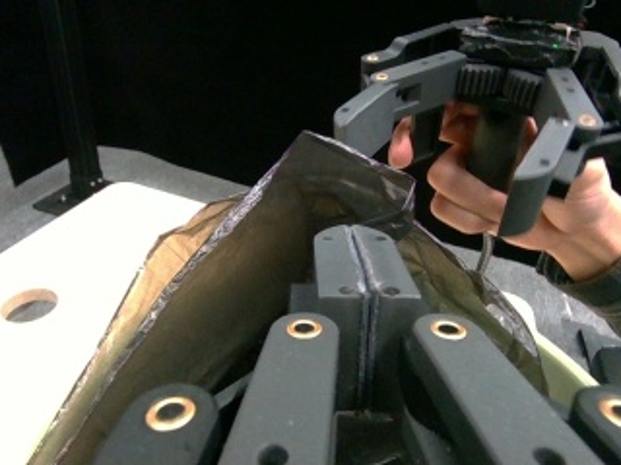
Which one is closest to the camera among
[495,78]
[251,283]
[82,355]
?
[251,283]

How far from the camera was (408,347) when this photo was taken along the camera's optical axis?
79mm

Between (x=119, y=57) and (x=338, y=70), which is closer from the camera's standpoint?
(x=338, y=70)

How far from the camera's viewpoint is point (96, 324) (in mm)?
405

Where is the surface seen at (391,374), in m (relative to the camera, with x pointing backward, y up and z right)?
(-0.087, -0.030, 0.017)

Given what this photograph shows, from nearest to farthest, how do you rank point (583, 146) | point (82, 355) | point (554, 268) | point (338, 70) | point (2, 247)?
point (583, 146) → point (554, 268) → point (82, 355) → point (338, 70) → point (2, 247)

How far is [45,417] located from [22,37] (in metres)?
1.31

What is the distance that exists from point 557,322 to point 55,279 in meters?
1.57

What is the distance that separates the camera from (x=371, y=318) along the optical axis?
8.5 cm

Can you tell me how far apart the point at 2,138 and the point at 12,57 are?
0.25 meters

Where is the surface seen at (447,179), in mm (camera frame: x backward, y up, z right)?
(-236, 30, 77)

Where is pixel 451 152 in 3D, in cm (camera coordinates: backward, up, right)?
(-23.8, 4.6, 8.0)

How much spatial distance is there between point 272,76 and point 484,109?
45.22 inches

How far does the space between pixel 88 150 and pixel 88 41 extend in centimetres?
36.2

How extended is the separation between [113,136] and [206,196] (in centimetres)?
46.7

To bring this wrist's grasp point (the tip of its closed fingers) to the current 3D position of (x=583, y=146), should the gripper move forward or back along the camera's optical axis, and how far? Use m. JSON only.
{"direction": "forward", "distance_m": 0.032}

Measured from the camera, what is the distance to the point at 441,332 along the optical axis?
0.251ft

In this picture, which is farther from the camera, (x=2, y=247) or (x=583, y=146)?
(x=2, y=247)

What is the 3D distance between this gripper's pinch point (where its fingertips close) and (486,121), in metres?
0.15

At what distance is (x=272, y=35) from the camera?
3.948ft

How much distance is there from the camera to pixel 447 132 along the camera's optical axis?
0.770 ft

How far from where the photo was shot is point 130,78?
1419 millimetres

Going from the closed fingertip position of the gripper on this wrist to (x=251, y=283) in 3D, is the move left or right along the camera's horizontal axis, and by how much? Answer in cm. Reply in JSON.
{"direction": "left", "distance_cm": 2.8}

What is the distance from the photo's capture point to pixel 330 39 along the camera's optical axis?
116.0 centimetres

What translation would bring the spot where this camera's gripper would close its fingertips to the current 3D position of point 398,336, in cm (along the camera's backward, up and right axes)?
(2.7, -1.5, 0.7)

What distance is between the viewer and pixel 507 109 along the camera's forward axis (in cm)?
18.9

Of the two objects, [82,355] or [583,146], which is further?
[82,355]
